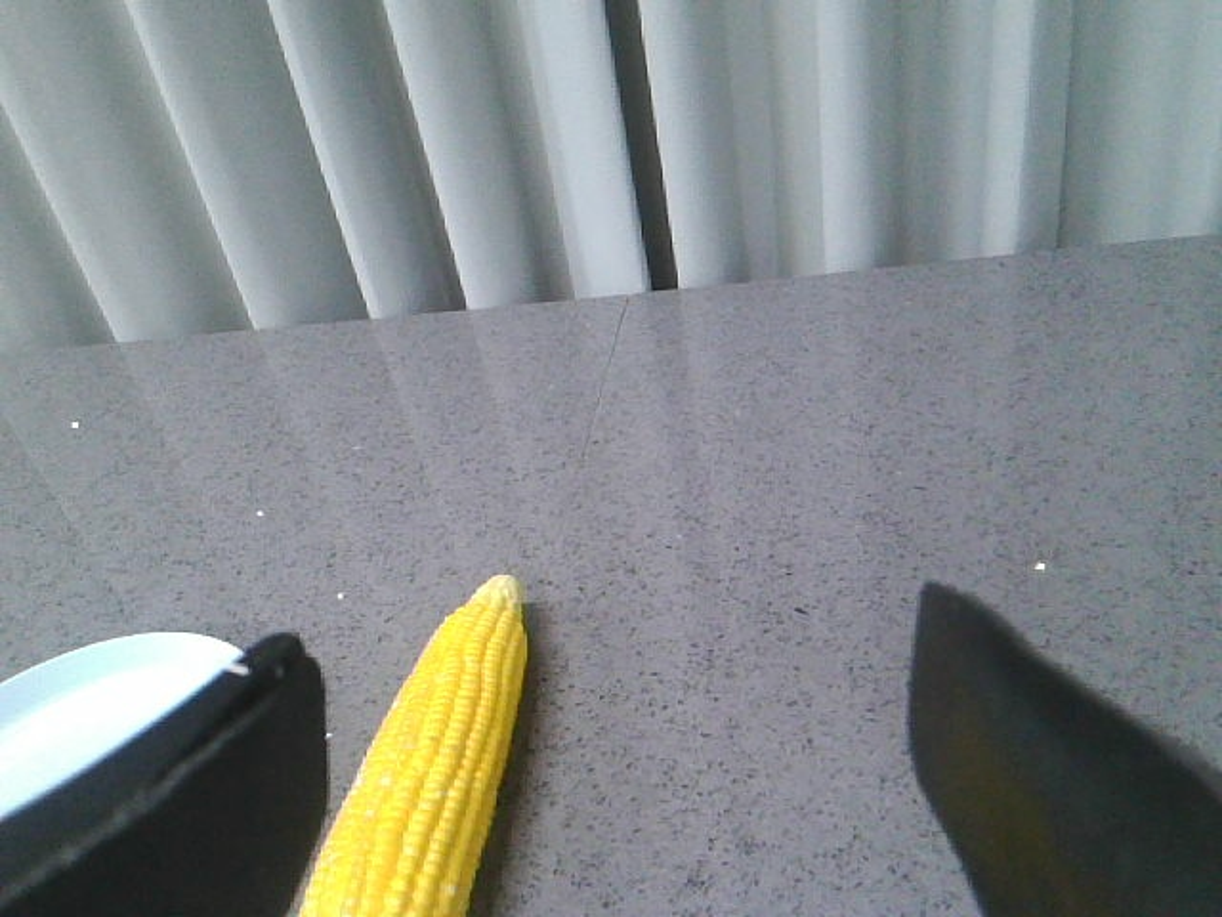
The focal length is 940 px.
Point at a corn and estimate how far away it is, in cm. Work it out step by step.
Position in the image: (434, 770)
Edges: (375, 737), (504, 773)
Size in pixels = √((504 - 375)² + (773 - 737)²) = 134 px
True size ≈ 4.9 cm
Distance = focal length × true size / size in pixels = 940 × 4.9 / 134 = 34.4 cm
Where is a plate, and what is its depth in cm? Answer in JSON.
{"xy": [75, 696], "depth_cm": 44.1}
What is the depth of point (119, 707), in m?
0.433
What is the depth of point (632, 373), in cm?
62.9
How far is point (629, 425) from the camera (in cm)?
57.7
